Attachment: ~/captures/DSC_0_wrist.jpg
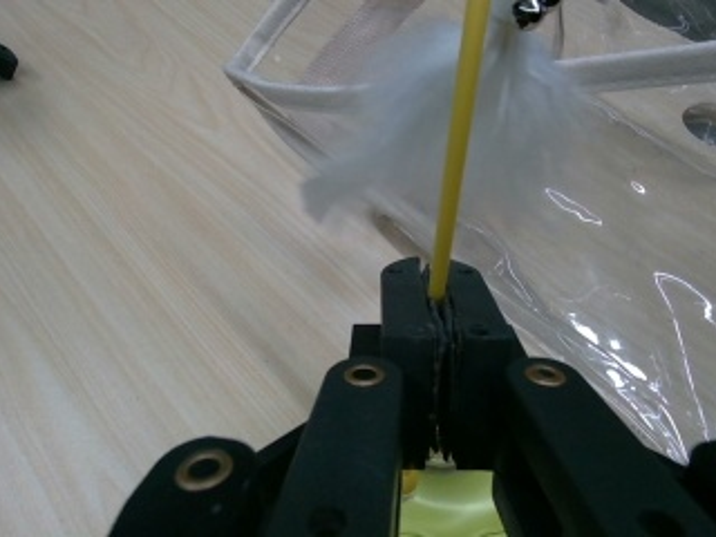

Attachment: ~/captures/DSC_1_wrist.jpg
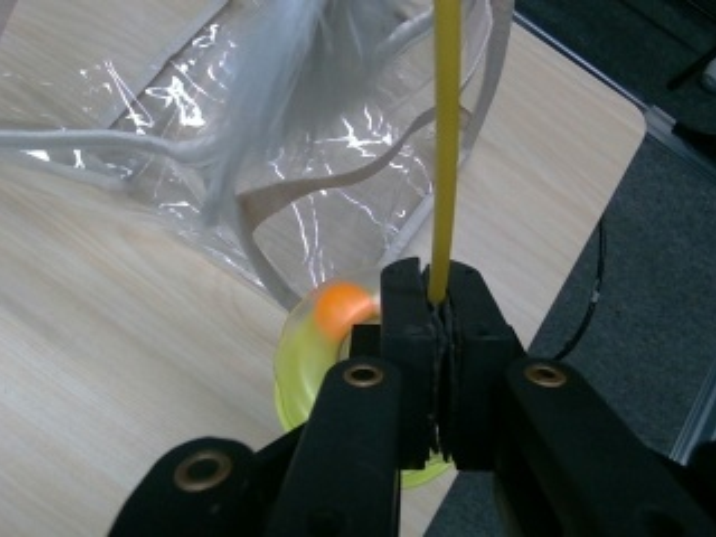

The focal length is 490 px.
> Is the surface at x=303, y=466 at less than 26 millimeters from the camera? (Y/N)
N
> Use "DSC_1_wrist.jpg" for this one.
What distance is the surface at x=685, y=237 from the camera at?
1079 millimeters
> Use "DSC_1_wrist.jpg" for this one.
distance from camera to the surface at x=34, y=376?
338 millimeters
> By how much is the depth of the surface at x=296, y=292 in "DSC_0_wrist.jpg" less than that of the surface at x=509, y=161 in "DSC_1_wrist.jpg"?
121 millimeters
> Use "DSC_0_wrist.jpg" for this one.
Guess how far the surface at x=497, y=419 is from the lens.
78 millimeters
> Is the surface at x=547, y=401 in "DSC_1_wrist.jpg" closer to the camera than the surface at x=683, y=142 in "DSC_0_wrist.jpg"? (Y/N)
Y
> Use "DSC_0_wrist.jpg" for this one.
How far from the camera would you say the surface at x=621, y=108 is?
362 millimeters
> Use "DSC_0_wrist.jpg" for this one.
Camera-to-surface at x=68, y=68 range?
401 millimeters
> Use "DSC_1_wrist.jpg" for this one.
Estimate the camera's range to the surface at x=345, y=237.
379 millimeters
